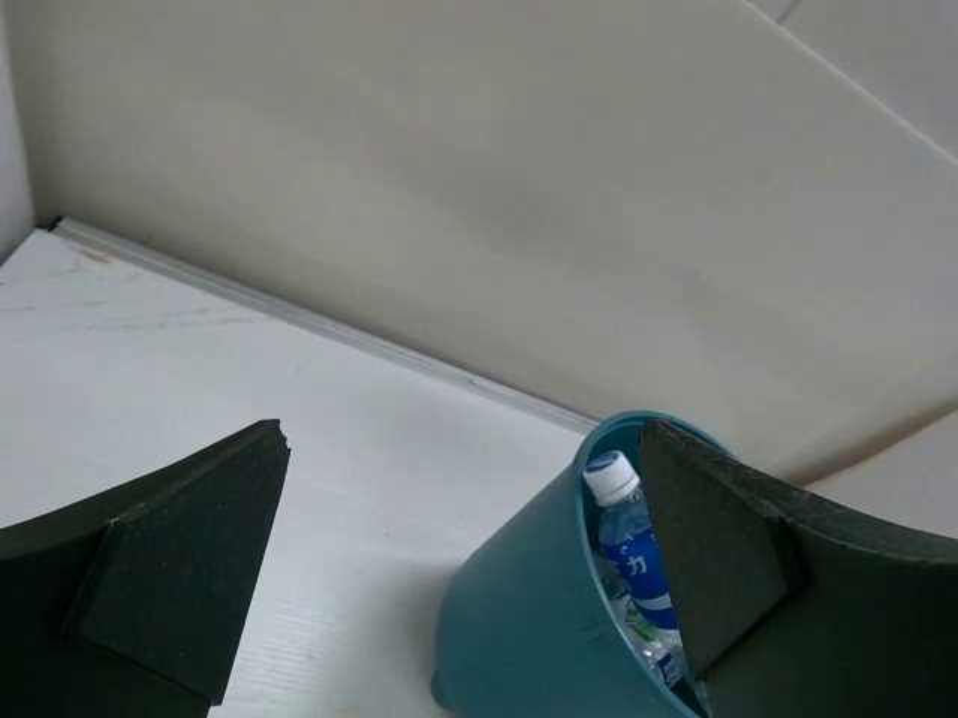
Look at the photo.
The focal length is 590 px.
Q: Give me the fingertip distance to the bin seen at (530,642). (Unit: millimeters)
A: Estimated at 307 mm.
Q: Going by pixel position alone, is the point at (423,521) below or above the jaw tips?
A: In the photo, the point at (423,521) is below the jaw tips.
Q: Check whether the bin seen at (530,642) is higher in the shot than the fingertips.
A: No.
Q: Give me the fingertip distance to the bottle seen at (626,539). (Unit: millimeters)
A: Estimated at 284 mm.
